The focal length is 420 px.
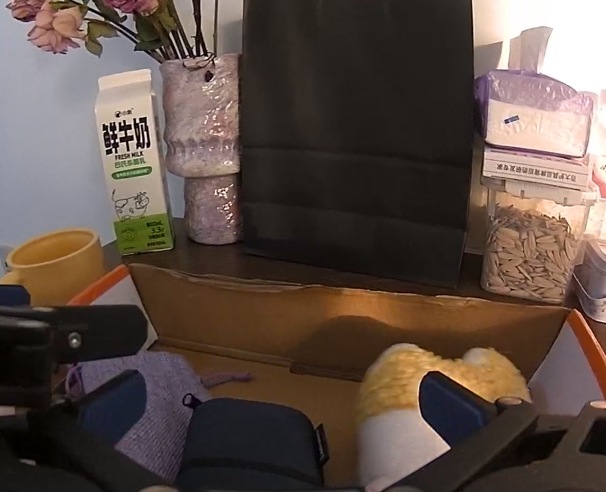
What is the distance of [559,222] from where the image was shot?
34.6 centimetres

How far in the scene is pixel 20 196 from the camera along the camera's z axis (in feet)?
2.975

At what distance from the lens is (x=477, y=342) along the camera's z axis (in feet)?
0.839

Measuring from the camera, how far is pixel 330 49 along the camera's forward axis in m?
0.401

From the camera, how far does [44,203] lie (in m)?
0.866

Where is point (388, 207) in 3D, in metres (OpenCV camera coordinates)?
(0.088, -0.040, 0.424)

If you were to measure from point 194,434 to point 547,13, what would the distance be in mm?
532

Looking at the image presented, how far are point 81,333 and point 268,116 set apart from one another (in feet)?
1.238

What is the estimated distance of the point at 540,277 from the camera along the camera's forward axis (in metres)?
0.372

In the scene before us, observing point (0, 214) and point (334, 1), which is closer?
point (334, 1)

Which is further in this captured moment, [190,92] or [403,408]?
[190,92]

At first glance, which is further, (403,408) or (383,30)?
(383,30)

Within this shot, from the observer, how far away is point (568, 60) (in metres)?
0.293

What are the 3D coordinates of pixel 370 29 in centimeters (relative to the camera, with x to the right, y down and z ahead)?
(6.8, -21.7, 37.6)

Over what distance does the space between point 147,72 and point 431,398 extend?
0.503 m

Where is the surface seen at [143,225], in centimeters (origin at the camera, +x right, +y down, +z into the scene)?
(-20.2, -2.8, 50.8)

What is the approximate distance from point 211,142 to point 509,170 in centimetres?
32.8

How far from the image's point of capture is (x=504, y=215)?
0.370m

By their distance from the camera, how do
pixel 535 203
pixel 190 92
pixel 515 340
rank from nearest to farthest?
pixel 515 340 → pixel 535 203 → pixel 190 92

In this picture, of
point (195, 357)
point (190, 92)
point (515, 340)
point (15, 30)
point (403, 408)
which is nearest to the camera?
point (403, 408)

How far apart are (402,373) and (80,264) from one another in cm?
27.9

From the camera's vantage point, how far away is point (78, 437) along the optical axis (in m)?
0.066

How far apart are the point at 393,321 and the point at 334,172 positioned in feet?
0.709
